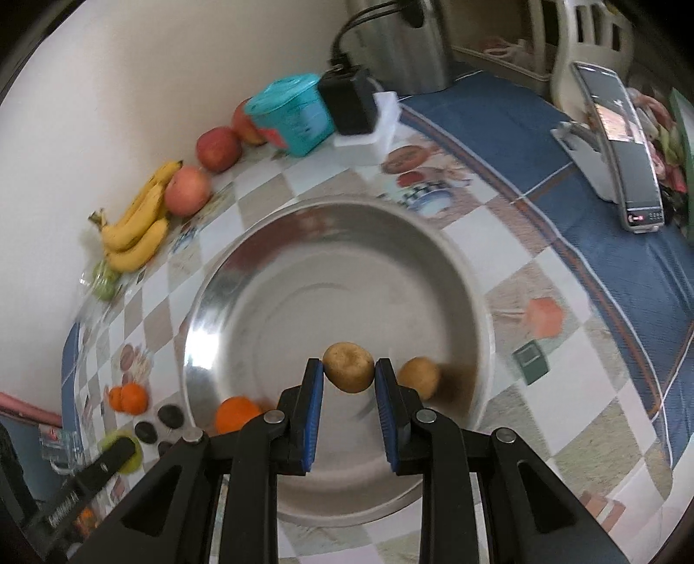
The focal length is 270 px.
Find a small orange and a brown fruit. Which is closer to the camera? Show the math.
Small orange: at (234, 412), depth ≈ 16.7 cm
Brown fruit: at (348, 365), depth ≈ 11.9 cm
Compare the depths: 11.9 < 16.7
Closer: brown fruit
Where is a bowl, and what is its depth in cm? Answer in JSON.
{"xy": [326, 271], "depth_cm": 21.6}
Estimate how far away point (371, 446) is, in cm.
15.6
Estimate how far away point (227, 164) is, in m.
0.34
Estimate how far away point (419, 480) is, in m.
0.11
